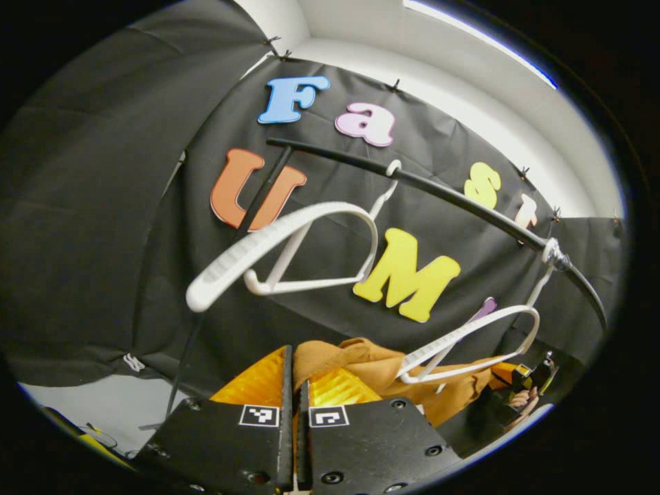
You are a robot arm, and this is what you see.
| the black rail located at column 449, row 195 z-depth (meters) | 0.212 |
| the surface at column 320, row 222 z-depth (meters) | 0.677 |
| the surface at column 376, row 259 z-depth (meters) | 0.693 |
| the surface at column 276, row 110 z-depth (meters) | 0.689 |
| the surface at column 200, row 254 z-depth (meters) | 0.674 |
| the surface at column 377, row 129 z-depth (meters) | 0.709 |
